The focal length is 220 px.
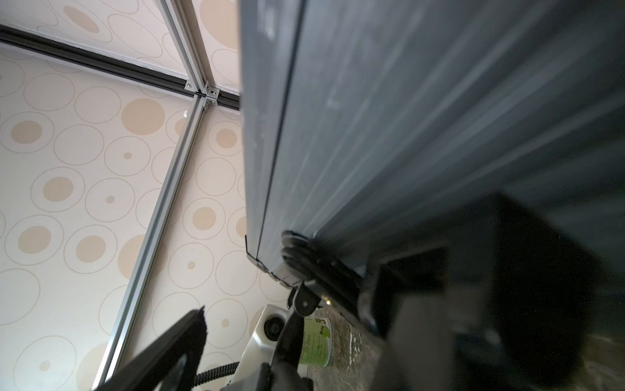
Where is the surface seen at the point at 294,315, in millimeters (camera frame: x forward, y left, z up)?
(136, 10, -70)

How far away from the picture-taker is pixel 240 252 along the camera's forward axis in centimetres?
58.3

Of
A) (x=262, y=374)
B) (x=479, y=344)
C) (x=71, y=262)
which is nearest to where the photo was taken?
(x=479, y=344)

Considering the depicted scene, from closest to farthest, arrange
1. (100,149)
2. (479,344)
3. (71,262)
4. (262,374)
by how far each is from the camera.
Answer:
(479,344) → (262,374) → (71,262) → (100,149)

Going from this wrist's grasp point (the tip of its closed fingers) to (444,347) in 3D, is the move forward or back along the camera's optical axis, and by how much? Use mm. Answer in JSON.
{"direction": "back", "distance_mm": 55}

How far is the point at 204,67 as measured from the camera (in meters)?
0.56

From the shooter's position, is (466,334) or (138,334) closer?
(466,334)

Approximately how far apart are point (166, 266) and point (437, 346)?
0.64 m

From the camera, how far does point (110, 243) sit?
52.2 centimetres

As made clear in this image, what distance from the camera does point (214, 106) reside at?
0.65 metres

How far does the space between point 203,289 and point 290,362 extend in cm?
51.1

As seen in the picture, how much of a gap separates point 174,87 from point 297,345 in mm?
709

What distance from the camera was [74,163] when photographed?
0.54 metres

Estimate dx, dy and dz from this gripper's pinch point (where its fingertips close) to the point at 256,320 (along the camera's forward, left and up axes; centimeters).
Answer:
(46.3, 14.0, -25.0)

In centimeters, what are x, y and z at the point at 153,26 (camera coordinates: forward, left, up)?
(47.8, 34.6, 34.2)

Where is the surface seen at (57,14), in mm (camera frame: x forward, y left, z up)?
(491, 572, 378)

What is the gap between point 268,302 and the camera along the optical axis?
22.54 inches

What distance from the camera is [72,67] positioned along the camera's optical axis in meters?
0.59

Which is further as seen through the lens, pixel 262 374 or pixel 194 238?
pixel 194 238

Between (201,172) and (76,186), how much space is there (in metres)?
0.28

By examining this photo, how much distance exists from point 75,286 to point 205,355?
326 mm

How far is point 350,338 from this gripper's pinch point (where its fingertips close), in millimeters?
286

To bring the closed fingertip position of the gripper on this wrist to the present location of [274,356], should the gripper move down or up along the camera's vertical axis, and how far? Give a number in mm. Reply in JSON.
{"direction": "down", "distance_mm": 36}

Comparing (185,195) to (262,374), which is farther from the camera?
(185,195)

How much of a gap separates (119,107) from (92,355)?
1.838 feet

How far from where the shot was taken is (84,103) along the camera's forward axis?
57.5 cm

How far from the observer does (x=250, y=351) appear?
195 mm
